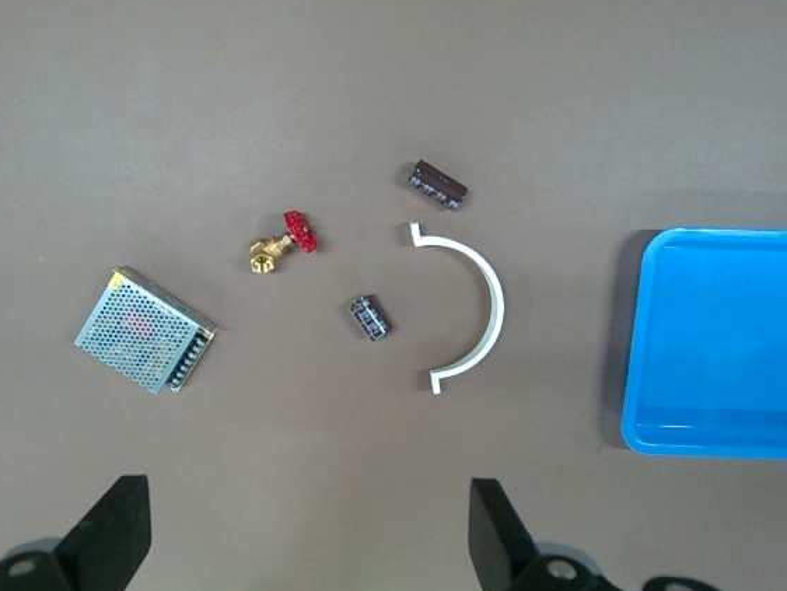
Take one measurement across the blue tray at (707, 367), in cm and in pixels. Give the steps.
True size ≈ 26.1 cm
Edges: (704, 230), (704, 455)
Apparent size = 455 − 230 = 225 px
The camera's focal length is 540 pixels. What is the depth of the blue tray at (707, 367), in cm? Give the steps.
Depth = focal length × true size / apparent size = 540 × 26.1 / 225 = 62.6 cm
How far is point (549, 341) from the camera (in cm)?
63.7
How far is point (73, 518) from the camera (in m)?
0.680
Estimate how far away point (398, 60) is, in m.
0.584
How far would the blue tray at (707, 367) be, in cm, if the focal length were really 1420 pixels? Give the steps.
Depth = focal length × true size / apparent size = 1420 × 26.1 / 225 = 164.7 cm
